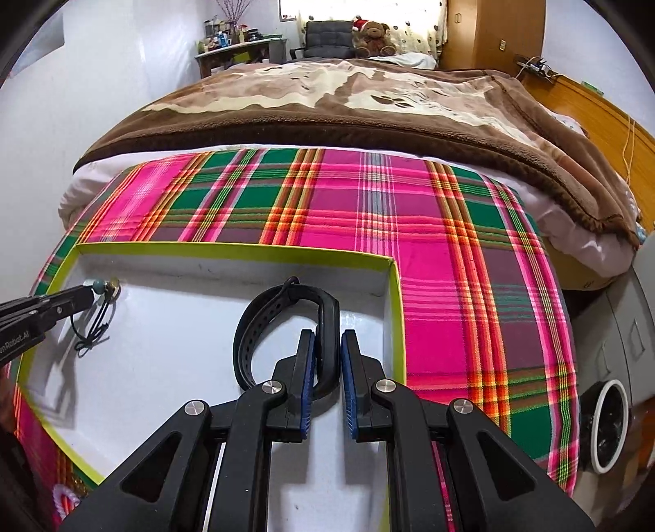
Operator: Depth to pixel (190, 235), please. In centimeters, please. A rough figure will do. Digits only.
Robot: 19
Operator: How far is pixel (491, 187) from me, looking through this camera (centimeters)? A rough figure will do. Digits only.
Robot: 22
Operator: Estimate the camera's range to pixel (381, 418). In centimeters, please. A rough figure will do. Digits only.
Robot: 6
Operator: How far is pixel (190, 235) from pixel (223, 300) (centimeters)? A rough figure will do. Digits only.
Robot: 8
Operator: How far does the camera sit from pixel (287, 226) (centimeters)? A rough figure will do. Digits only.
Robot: 19
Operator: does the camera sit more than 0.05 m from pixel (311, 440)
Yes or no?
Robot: Yes.
